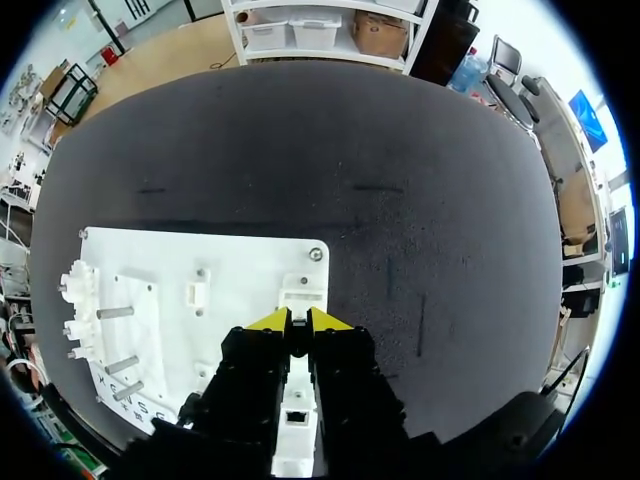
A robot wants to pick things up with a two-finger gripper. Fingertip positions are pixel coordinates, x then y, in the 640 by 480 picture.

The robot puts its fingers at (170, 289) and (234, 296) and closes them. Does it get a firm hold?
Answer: Yes

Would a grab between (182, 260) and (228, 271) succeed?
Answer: No

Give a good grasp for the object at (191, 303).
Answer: [[181, 292], [219, 297]]

